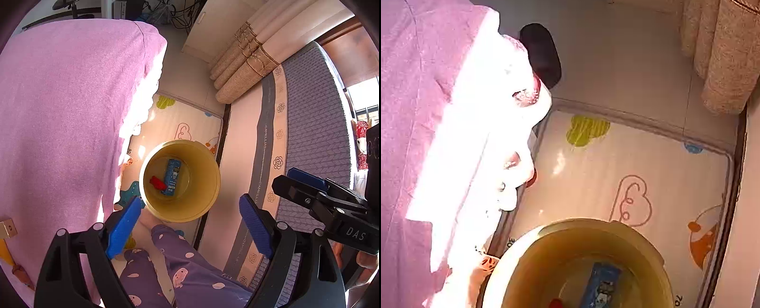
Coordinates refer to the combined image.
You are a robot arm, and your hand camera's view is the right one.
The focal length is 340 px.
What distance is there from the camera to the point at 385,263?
1.074ft

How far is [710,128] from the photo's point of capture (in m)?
0.812

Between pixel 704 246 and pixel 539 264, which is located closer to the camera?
pixel 539 264

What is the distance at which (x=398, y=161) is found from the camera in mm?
333

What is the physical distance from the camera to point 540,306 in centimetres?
65.9

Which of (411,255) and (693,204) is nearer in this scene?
(411,255)

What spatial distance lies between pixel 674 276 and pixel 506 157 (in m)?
0.438

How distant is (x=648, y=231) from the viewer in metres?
0.732

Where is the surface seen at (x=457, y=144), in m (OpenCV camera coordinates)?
(-0.141, -0.015, 0.414)

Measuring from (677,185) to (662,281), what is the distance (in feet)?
1.187

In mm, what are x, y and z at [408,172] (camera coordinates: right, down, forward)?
(-179, 15, 348)

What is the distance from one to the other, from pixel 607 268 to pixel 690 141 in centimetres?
37.1

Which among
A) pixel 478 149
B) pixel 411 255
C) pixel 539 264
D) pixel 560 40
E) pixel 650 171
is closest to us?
pixel 411 255

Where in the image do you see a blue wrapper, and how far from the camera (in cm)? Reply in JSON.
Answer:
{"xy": [601, 292], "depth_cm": 66.6}

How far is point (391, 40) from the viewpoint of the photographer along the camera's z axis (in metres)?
0.352

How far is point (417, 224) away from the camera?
0.371 m

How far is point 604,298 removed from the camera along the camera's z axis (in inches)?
26.00

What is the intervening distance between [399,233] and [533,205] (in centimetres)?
45.8

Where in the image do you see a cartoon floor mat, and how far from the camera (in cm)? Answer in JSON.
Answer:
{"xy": [630, 178], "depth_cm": 78.5}
